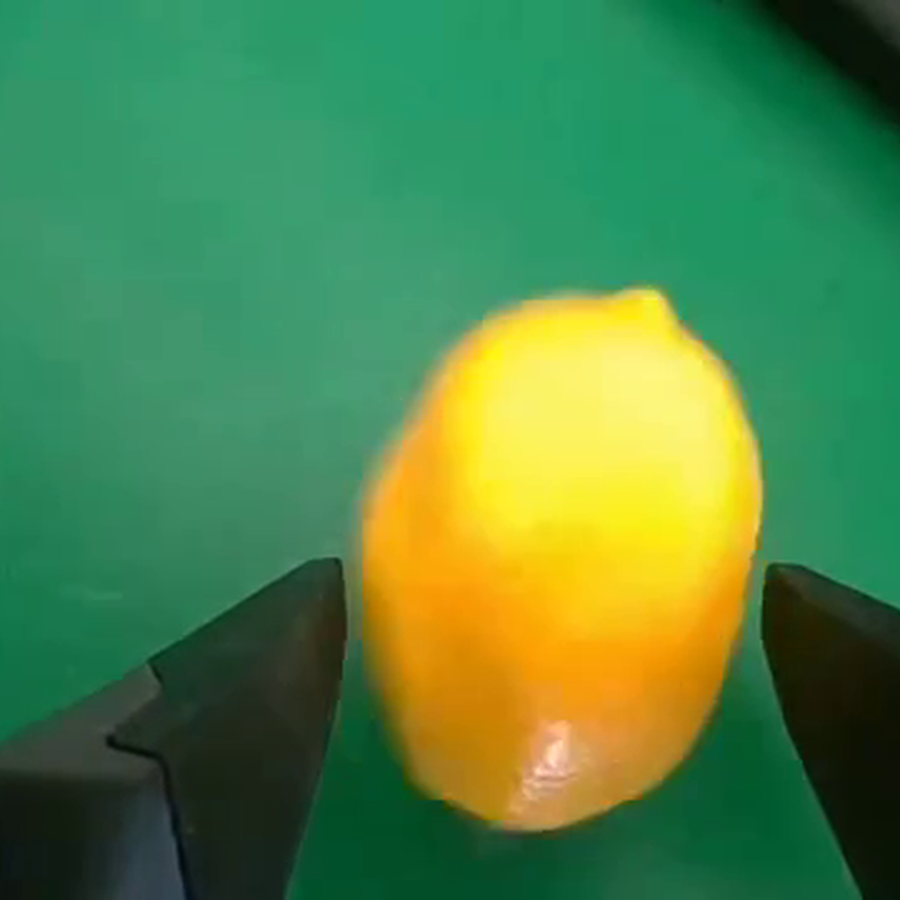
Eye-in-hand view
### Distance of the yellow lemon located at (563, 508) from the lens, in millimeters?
Roughly 88 mm from the viewpoint.

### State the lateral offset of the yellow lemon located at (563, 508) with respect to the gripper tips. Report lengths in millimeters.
Best guess: 2 mm left.

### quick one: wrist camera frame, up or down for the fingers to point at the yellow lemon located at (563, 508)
It's up.

